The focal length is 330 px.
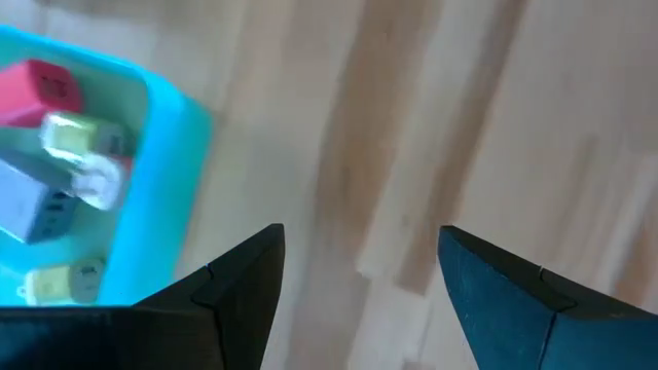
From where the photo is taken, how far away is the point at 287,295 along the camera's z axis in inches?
8.44

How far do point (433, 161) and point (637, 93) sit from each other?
0.11 m

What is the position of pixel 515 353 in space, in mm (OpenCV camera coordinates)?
(38, 34, 68)

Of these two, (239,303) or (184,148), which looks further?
(184,148)

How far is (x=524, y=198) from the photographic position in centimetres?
18.5

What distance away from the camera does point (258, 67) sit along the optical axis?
0.21 meters

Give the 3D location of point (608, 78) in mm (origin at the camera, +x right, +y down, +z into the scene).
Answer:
(147, -58, 175)

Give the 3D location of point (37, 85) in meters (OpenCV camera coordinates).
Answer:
(-0.186, -0.065, 0.209)

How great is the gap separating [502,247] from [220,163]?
0.18 meters

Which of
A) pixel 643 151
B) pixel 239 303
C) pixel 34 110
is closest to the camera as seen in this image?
pixel 239 303

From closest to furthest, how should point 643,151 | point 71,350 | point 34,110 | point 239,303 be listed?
point 71,350 → point 239,303 → point 643,151 → point 34,110

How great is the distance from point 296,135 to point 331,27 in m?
0.07

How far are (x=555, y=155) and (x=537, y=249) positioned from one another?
0.05 metres

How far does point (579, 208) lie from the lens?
18.0cm

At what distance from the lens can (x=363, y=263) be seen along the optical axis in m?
0.20

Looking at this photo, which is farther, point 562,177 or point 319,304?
point 319,304

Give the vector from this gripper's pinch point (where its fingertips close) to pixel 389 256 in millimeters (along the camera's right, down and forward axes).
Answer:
(25, 22, 91)

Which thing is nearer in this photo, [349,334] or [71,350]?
[71,350]

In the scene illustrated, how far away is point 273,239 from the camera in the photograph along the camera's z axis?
0.09 meters

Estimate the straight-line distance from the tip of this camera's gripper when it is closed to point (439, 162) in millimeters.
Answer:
105

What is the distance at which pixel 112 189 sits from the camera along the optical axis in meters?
0.20

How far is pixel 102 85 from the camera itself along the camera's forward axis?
234 mm

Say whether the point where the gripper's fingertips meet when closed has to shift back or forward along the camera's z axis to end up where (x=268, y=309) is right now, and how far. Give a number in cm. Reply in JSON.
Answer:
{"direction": "back", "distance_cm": 2.0}

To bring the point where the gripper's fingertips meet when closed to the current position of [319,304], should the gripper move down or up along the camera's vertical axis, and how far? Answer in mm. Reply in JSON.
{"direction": "down", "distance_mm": 55}

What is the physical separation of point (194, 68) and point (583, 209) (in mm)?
250

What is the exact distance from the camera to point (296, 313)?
0.701 feet

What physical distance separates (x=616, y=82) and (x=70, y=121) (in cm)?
31.6
